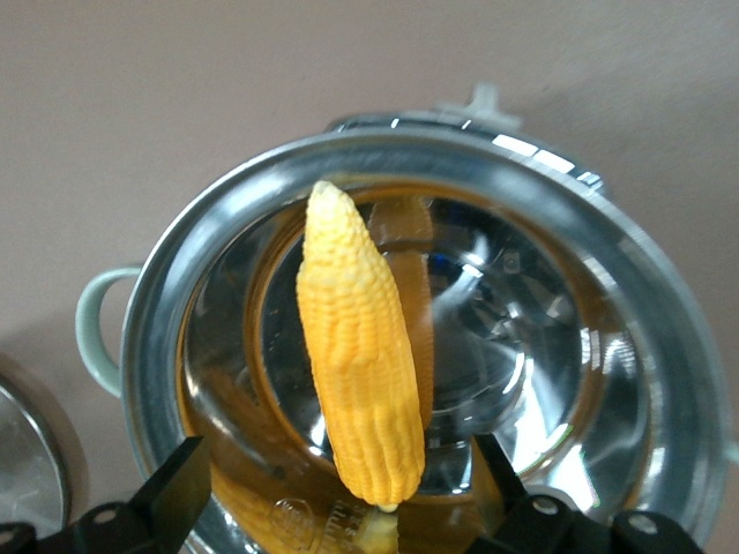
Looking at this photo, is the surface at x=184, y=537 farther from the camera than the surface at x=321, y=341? no
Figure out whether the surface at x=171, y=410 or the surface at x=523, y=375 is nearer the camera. the surface at x=171, y=410
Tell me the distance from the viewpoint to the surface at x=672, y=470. 6.6in
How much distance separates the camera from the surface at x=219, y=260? 7.5in
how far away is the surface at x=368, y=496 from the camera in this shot 7.6in
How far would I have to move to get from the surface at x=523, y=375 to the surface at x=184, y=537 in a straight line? 6.8in
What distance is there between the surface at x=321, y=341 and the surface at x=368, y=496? 3.1in
